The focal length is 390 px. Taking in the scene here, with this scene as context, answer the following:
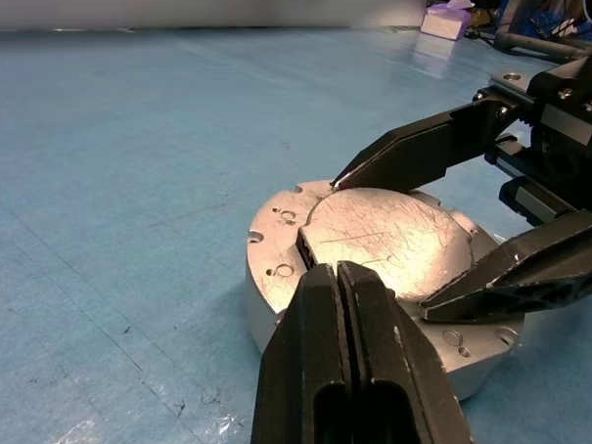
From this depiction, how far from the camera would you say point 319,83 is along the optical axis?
436 mm

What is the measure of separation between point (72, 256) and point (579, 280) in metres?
0.179

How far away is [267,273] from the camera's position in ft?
0.374

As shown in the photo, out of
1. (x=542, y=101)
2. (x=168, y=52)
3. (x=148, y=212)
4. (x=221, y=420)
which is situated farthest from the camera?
(x=168, y=52)

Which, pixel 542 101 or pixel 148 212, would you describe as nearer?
pixel 542 101

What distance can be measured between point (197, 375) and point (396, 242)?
7.8cm

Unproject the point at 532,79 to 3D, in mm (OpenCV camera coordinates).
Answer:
(86, -52, 137)

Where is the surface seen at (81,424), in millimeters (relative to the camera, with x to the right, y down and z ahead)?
(-60, 57, 107)

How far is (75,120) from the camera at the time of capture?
0.882 ft

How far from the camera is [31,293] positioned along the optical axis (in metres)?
0.142

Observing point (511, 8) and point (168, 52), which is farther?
point (511, 8)

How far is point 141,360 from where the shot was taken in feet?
0.415

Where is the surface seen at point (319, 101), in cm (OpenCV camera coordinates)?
(2.3, -12.0, 38.3)

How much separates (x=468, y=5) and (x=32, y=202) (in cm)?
102.5

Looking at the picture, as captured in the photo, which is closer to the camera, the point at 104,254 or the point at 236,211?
the point at 104,254

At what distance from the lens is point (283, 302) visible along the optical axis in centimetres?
10.6

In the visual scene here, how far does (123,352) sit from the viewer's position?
12.8 cm

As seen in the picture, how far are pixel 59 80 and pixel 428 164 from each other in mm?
324

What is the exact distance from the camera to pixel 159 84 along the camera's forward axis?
1.167 ft

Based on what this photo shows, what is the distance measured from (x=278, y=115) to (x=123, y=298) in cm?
22.8

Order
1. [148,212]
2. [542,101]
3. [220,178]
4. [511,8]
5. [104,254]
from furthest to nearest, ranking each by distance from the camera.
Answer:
[511,8], [220,178], [148,212], [104,254], [542,101]

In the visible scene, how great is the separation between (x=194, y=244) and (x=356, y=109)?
0.856 feet

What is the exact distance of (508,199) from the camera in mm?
155
